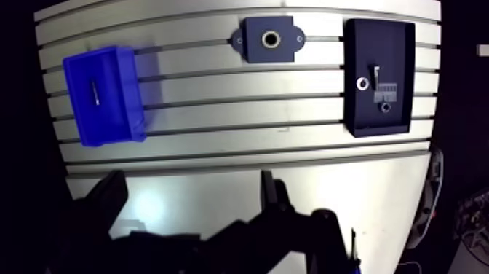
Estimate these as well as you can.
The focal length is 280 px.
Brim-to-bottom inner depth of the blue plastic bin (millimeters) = 73
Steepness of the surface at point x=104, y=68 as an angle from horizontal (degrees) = 3
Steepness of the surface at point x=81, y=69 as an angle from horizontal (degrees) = 88
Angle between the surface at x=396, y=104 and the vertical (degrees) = 89
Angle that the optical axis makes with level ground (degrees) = 70
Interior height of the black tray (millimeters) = 23
